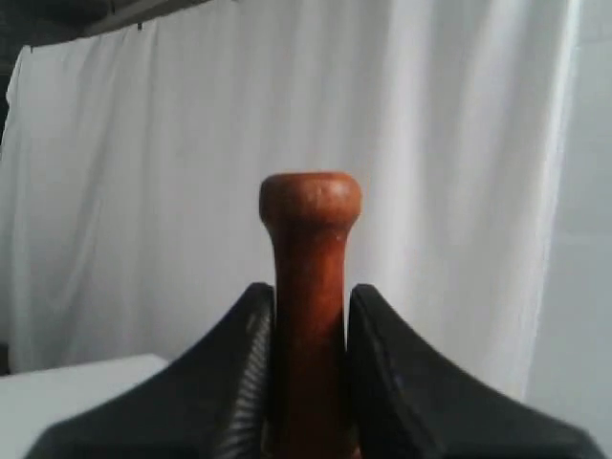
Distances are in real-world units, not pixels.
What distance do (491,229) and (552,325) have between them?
0.441 feet

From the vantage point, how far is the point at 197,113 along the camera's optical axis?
1103 millimetres

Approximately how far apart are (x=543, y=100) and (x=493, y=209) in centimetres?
14.1

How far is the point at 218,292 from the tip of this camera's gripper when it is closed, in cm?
93.4

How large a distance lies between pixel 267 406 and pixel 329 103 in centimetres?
72.7

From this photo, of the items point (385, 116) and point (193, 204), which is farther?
point (193, 204)

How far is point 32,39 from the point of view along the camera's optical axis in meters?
1.968

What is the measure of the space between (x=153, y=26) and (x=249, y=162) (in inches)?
22.63

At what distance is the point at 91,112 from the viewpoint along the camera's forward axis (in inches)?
59.24

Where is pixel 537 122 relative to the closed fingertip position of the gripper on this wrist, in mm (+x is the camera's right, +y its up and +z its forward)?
(276, 139, 446)

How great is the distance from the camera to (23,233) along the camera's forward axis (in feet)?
6.165

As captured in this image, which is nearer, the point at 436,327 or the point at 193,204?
the point at 436,327

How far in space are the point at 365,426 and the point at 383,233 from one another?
594 millimetres

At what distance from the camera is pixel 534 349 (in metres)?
0.587

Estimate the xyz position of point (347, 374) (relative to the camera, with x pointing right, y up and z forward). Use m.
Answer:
(0.010, -0.039, 0.114)

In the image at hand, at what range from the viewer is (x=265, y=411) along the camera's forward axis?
0.107 meters

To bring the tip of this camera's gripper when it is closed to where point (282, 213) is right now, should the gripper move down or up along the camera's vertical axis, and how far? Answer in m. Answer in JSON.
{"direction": "up", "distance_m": 0.033}

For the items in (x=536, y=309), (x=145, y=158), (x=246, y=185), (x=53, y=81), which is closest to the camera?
(x=536, y=309)

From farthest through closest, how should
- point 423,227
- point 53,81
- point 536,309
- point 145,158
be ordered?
point 53,81 > point 145,158 > point 423,227 > point 536,309

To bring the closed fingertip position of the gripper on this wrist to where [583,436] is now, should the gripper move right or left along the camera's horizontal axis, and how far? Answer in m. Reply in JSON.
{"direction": "right", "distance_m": 0.031}

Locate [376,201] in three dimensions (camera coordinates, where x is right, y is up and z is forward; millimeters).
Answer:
(105, 15, 695)

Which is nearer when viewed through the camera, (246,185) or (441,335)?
(441,335)

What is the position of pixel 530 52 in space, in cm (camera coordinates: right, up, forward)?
(27.4, 19.4, 57.9)

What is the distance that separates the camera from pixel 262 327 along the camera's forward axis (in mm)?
97

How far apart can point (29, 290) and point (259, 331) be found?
6.703ft

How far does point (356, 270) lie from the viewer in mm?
709

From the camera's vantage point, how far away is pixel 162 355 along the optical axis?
3.871ft
